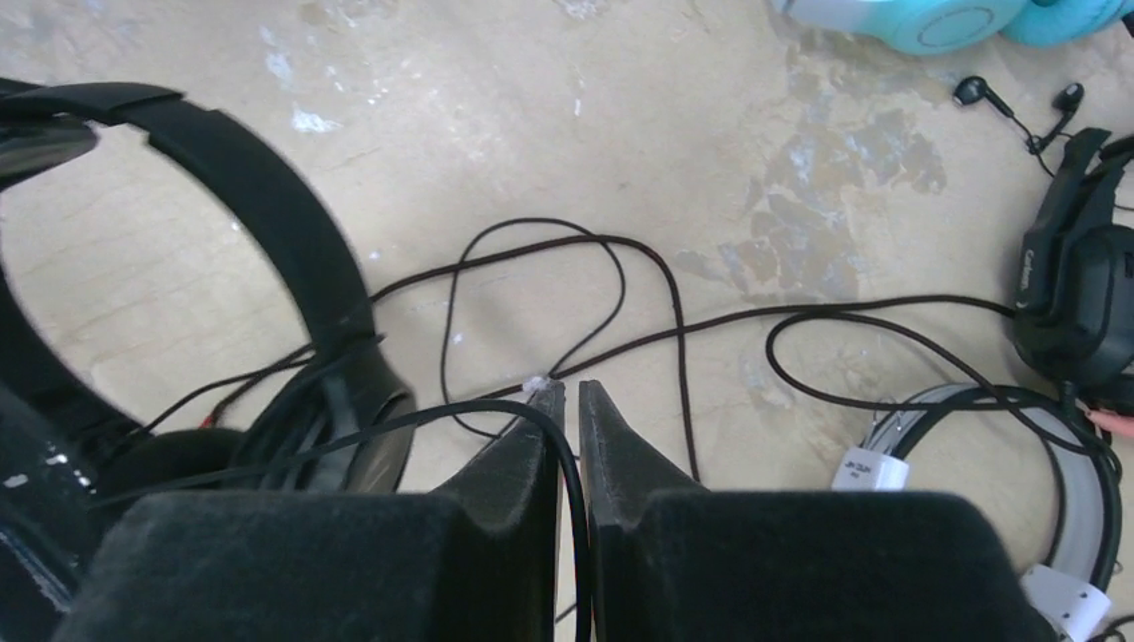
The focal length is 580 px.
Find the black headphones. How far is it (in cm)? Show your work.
Pixel: (1073, 328)
Edge pixels: (1073, 137), (1073, 383)
Size in pixels = 383 − 137 = 246 px
Actual size ≈ 14.1 cm
Depth = focal length × actual size ÷ size in pixels = 580 × 14.1 ÷ 246 = 33.2 cm
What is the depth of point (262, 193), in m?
0.148
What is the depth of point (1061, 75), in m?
0.345
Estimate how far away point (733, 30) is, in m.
0.342
